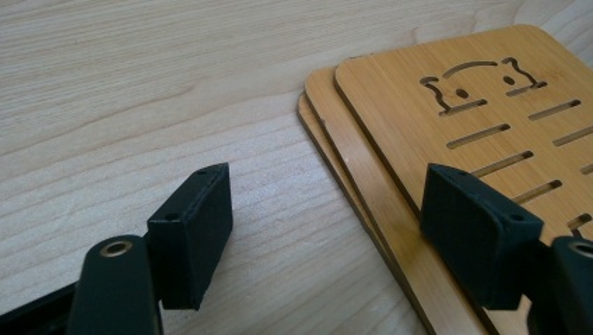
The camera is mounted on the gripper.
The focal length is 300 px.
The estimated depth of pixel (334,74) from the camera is 140 mm.
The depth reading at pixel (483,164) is 126 mm.
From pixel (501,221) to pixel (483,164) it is 72 mm.
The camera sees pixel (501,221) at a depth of 64 mm.
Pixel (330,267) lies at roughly 106 mm from the camera.
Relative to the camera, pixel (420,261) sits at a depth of 105 mm.
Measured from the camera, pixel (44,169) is 109 mm away.
